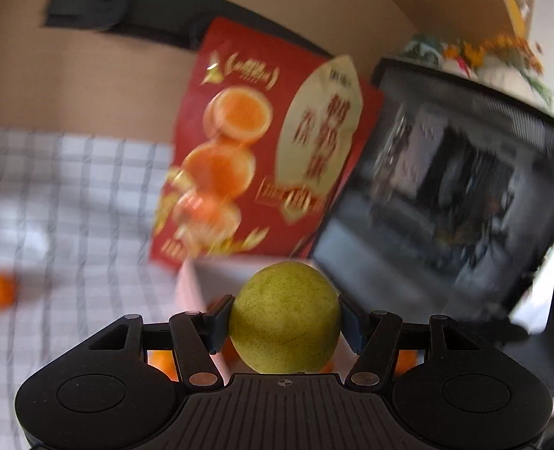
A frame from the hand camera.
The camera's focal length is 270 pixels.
By my estimate, the green pear near (284, 317) is 11.2 cm from the camera.
Going straight from the green pear near (284, 317) to the spot at (300, 109) covers 28.2 cm.
Of the spot at (183, 51) and the spot at (386, 77), nearest the camera position is the spot at (183, 51).
Along the camera's viewing axis, the spot at (300, 109) is 32.3 cm out.
